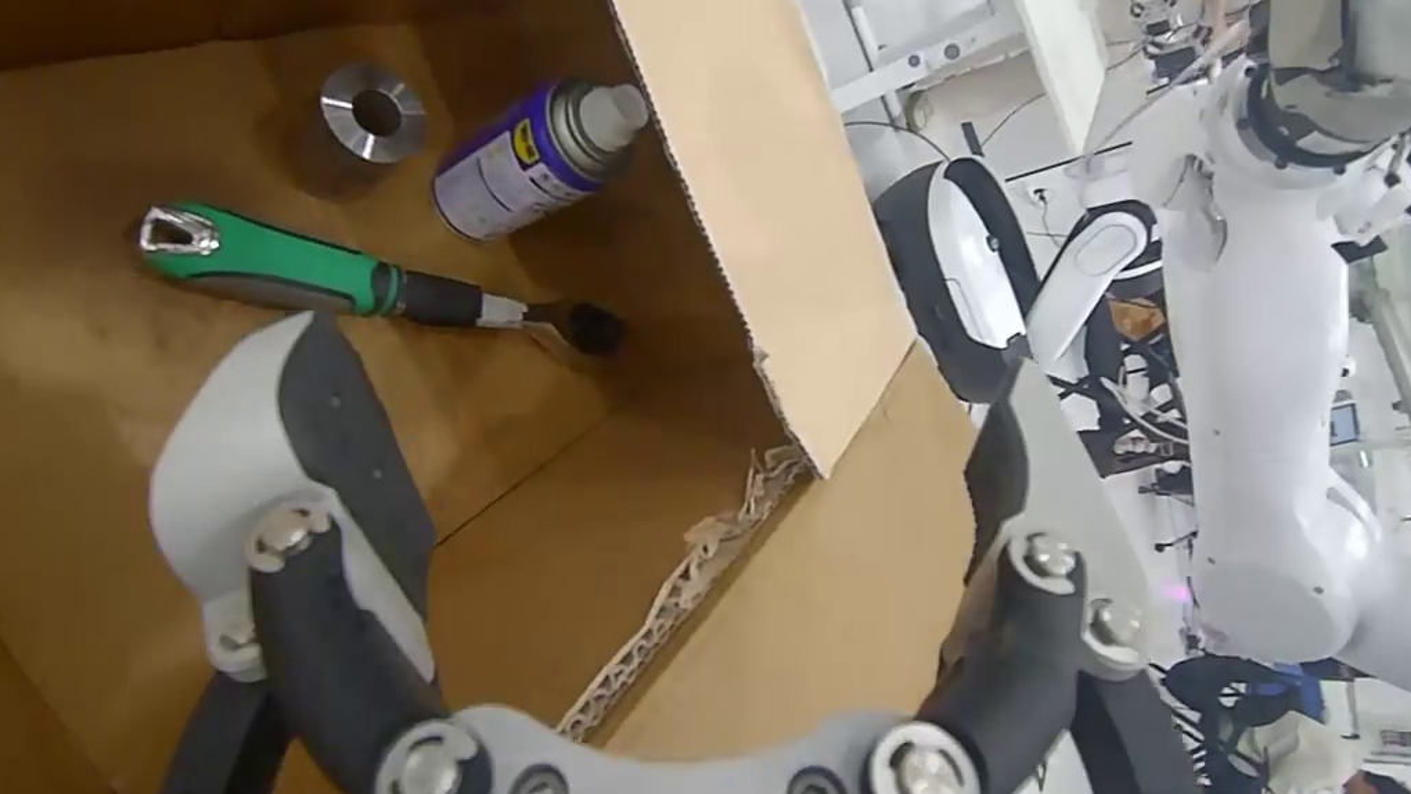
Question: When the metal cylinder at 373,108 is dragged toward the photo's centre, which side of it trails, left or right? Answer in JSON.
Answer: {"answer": "left"}

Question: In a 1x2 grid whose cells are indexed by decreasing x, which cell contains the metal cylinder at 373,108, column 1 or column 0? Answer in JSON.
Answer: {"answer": "column 1"}

